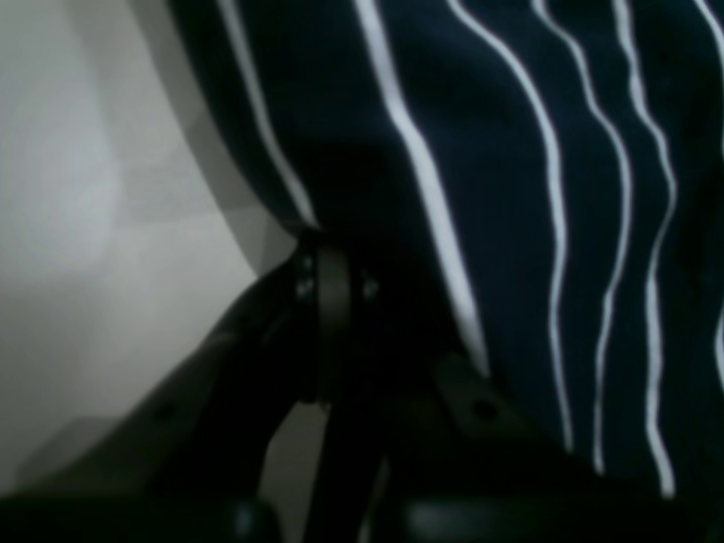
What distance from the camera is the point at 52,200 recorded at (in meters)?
0.10

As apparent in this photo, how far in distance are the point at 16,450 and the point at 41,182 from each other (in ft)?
0.23

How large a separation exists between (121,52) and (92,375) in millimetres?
87

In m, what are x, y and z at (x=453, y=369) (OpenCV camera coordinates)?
(0.016, 0.017, 0.074)

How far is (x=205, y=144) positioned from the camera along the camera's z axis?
0.360 ft

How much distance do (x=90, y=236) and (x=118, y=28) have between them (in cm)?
5.5

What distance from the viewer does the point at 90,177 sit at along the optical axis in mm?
103

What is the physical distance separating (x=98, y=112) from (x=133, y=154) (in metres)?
0.01

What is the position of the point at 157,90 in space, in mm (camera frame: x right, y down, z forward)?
(-55, -49, 106)

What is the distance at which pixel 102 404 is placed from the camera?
105 millimetres

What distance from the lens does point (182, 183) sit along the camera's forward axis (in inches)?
4.29

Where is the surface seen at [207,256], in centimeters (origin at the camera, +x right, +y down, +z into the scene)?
(-4.4, -0.4, 11.2)

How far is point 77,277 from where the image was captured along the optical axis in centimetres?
10.3

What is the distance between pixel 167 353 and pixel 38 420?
37 millimetres

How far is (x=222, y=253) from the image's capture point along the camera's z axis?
0.370 feet

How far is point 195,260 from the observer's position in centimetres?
11.1

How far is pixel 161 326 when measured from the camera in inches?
4.29

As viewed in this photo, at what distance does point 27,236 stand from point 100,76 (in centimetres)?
4.6
